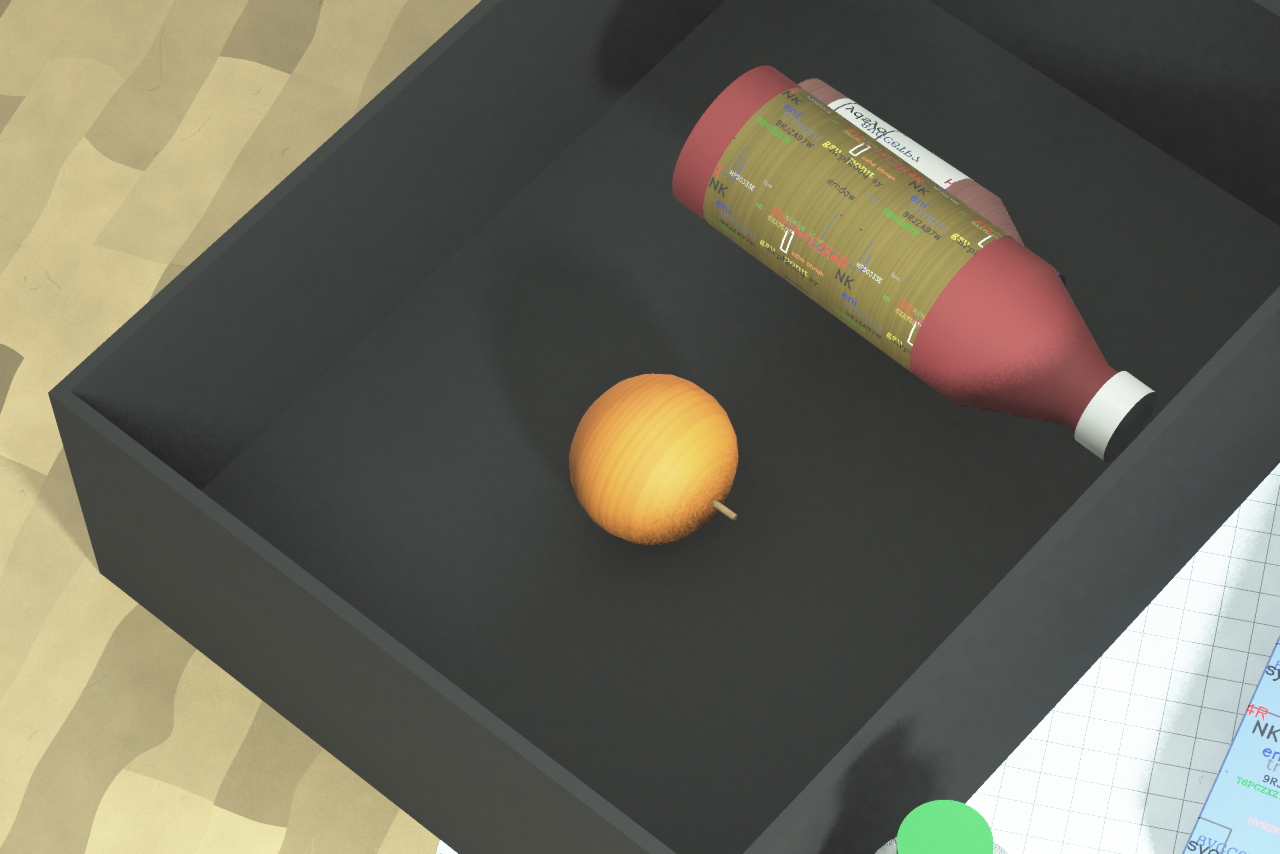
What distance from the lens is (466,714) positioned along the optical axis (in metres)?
1.368

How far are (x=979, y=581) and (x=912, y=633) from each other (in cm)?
3.2

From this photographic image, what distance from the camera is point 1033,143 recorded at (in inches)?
64.02

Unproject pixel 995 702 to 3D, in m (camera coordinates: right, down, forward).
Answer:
(0.121, 0.094, 1.438)

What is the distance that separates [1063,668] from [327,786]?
0.858 feet

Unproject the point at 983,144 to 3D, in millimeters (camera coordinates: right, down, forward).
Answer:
(132, -108, 1627)

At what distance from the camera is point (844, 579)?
1.525 m

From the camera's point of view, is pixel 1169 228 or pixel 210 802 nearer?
pixel 210 802

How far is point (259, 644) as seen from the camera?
146.9 centimetres

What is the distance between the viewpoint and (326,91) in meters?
1.657

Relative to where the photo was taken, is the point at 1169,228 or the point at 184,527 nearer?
the point at 184,527

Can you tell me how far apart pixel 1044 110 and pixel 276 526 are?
13.42 inches

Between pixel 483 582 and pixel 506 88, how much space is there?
185mm

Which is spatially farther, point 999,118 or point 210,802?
point 999,118

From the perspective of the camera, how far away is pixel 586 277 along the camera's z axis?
5.251 feet

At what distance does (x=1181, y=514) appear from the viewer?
4.875ft

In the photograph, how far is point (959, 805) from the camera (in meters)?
1.320

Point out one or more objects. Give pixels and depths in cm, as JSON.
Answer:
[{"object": "bottle", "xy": [902, 261], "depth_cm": 148.6}]
